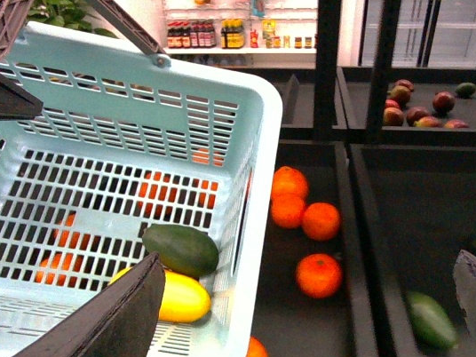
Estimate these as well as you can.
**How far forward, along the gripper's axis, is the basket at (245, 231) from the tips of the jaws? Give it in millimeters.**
Approximately 173 mm.

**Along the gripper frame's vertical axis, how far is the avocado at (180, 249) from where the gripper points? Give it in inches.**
Down 8.2 in.

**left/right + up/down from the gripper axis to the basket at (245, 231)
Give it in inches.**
Left 1.3 in, down 4.9 in.

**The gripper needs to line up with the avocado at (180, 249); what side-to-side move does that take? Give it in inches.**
Left 4.6 in.

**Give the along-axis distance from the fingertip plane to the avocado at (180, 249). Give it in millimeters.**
Approximately 245 mm.

